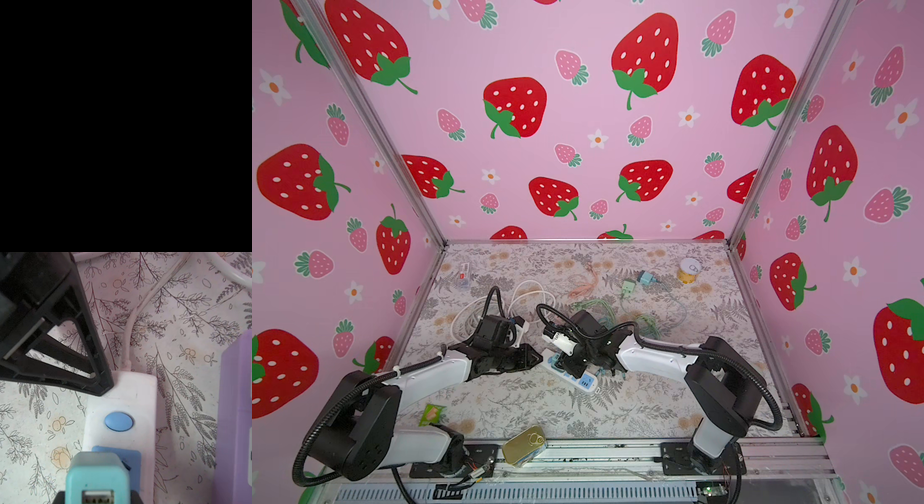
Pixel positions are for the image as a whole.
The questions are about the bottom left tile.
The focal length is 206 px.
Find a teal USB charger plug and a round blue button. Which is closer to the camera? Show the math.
Teal USB charger plug: pixel (97, 487), depth: about 8.0 cm
Round blue button: pixel (118, 420), depth: about 14.3 cm
Comparison: 8.0 < 14.3
Closer: teal USB charger plug
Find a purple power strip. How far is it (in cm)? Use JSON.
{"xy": [233, 462], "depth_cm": 12.8}
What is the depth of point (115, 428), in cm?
14.2
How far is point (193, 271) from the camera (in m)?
0.194
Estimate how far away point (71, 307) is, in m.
0.096
